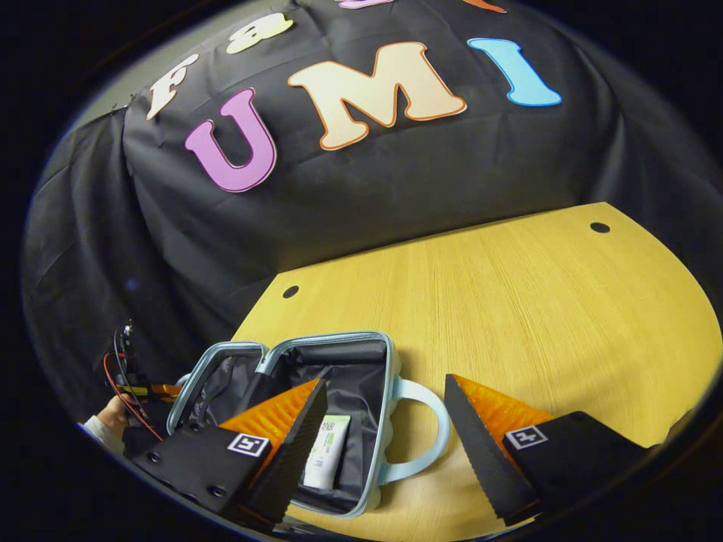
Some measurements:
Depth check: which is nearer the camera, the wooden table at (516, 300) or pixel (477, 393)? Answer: pixel (477, 393)
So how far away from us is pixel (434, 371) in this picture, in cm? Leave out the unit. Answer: 31.3
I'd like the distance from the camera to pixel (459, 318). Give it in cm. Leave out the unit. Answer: 37.3
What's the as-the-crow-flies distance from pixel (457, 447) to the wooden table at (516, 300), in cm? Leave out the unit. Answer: 28.5
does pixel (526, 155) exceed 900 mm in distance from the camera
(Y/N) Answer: N
